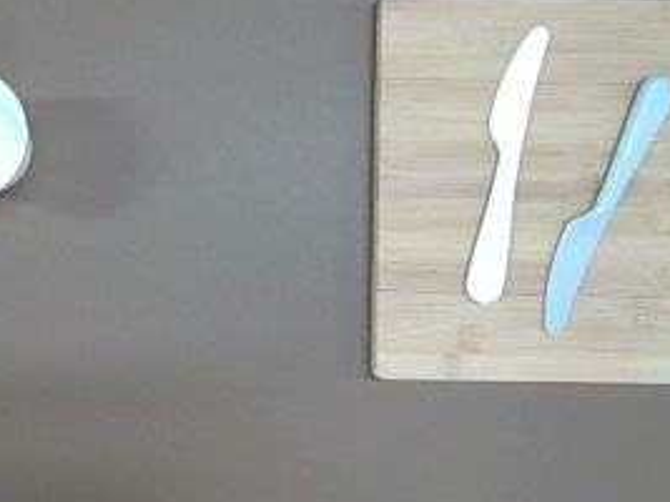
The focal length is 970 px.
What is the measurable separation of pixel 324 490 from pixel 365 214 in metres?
0.18

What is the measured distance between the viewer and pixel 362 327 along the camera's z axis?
2.064ft

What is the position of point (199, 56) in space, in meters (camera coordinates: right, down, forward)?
(-0.087, -0.124, 0.614)

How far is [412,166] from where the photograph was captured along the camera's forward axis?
24.51 inches

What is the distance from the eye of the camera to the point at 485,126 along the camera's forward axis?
629 millimetres

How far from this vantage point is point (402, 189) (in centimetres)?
62.2

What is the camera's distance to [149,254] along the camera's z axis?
23.99 inches

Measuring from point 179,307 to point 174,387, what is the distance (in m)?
0.05

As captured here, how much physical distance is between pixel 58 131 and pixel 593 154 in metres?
0.34

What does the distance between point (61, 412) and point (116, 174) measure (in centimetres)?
15.6

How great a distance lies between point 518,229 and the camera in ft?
2.08

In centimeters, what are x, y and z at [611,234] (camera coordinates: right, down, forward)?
(17.0, -1.0, 64.1)

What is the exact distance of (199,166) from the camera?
2.014 ft

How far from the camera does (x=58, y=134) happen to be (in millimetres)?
601

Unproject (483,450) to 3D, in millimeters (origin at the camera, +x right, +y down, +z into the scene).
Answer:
(92, 128, 640)

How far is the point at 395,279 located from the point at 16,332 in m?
0.24

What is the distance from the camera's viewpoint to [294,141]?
24.52 inches

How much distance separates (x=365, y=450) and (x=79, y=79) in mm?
299
